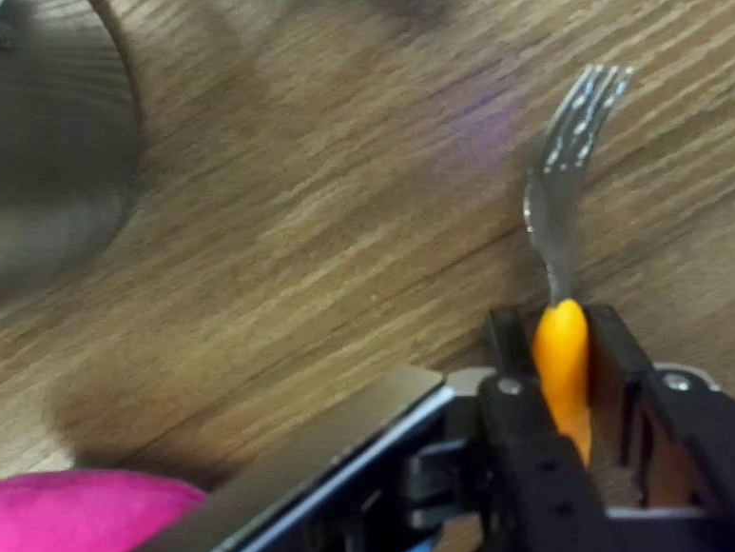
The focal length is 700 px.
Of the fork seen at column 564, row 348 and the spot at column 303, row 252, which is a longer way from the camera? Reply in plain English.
Checking the fork seen at column 564, row 348 against the spot at column 303, row 252, the farther from the camera turns out to be the spot at column 303, row 252.

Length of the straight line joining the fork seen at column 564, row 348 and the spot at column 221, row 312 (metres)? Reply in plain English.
The straight-line distance between the fork seen at column 564, row 348 and the spot at column 221, row 312 is 0.090 m.

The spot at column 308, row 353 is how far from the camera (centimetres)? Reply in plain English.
The spot at column 308, row 353 lies at roughly 19.0 cm from the camera.

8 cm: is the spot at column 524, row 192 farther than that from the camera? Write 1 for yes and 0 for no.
1

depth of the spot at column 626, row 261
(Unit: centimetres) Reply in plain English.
The distance from the camera to the spot at column 626, row 261 is 17.3 cm.

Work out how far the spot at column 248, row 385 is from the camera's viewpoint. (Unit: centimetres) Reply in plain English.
From the viewpoint of this photo, the spot at column 248, row 385 is 19.4 cm away.

